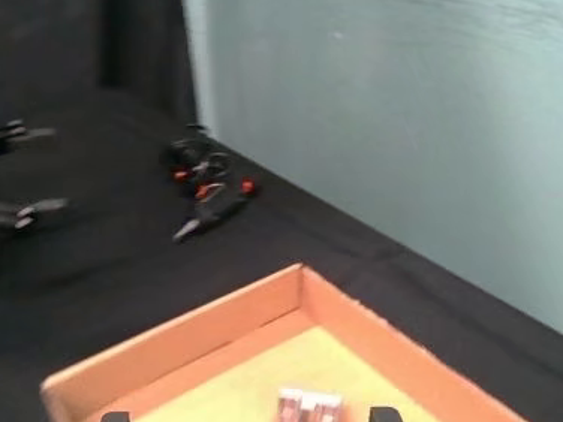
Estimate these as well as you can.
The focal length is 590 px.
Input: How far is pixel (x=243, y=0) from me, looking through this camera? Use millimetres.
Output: 1034 mm
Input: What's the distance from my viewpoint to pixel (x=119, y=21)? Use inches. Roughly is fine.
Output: 39 in
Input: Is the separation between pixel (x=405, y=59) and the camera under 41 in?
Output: yes
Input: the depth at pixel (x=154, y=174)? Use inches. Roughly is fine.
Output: 25 in
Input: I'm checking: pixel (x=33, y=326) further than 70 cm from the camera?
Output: no
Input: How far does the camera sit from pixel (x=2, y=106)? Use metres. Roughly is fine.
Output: 0.89 m
